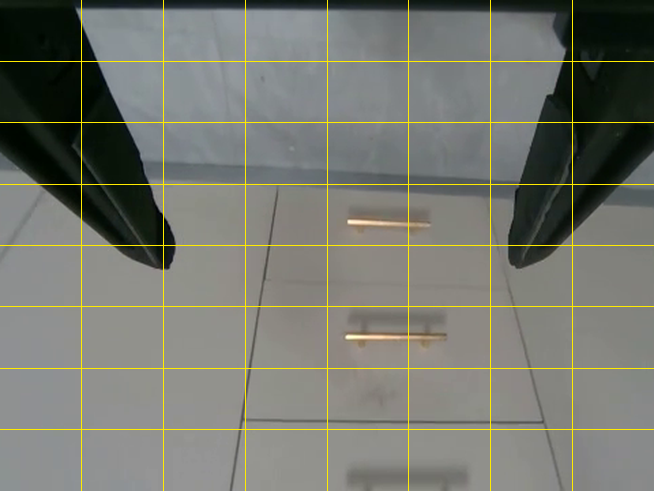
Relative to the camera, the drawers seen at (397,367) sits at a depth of 61.9 centimetres.
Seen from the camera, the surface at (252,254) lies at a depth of 75.3 centimetres.
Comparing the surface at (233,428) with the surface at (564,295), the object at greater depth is the surface at (564,295).
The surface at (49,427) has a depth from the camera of 58.3 centimetres.
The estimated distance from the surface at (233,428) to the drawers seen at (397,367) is 22.9 centimetres.
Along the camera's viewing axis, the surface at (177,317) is 68.1 centimetres out.
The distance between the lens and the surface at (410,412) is 57.8 centimetres.
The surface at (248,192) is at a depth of 84.9 centimetres.
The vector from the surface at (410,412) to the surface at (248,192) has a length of 49.1 centimetres.
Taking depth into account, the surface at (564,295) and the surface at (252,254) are 52.1 centimetres apart.
